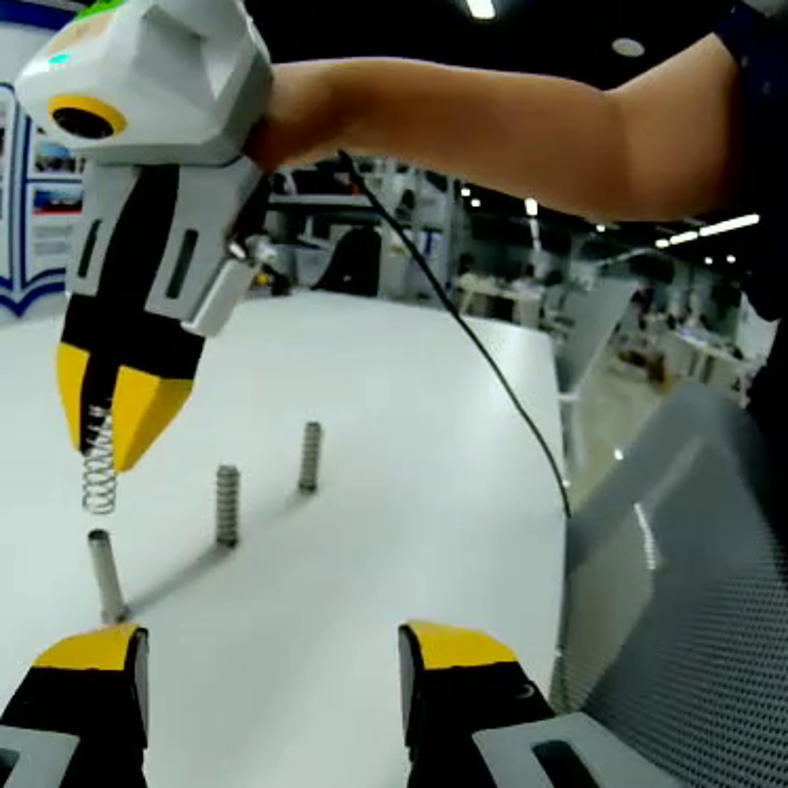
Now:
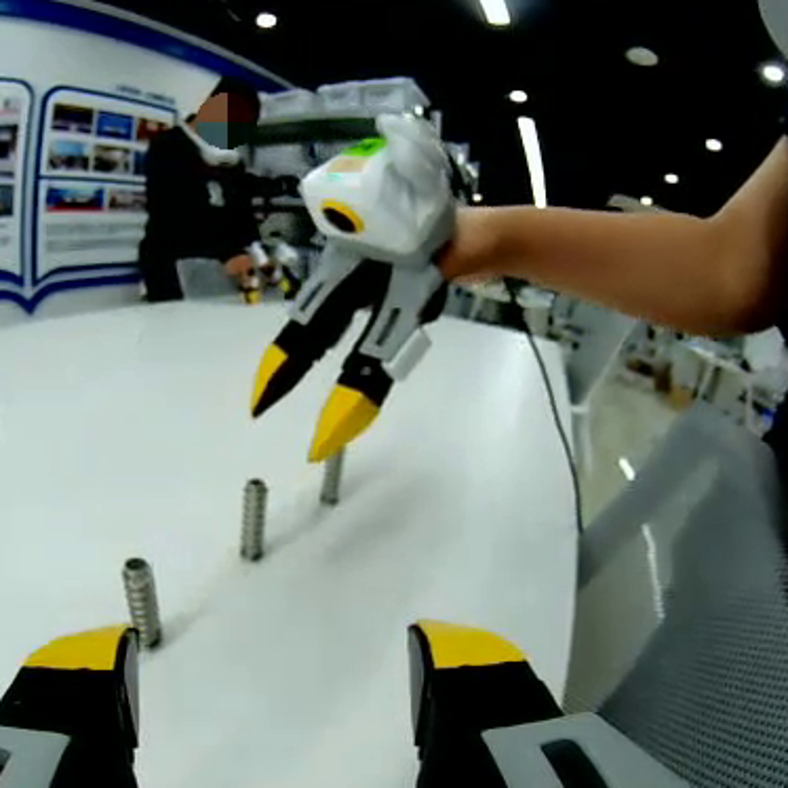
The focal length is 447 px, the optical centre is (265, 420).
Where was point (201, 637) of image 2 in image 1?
[179, 624]
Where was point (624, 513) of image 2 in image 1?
[612, 494]
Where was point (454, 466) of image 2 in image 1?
[437, 454]
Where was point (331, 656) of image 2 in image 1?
[307, 642]
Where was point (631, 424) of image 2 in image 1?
[623, 413]
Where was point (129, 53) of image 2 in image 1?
hidden
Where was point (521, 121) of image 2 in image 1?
hidden
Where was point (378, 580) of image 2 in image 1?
[356, 566]
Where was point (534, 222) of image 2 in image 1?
moved
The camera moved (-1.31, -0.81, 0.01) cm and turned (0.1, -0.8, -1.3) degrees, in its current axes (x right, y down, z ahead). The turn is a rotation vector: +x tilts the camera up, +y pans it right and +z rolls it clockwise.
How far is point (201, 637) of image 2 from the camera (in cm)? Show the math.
In image 1: (179, 624)
Lens distortion: too large to triangulate
Estimated depth ~ 22.5 cm
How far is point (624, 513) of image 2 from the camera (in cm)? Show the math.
In image 1: (612, 494)
Lens distortion: too large to triangulate
Estimated depth ~ 27.9 cm
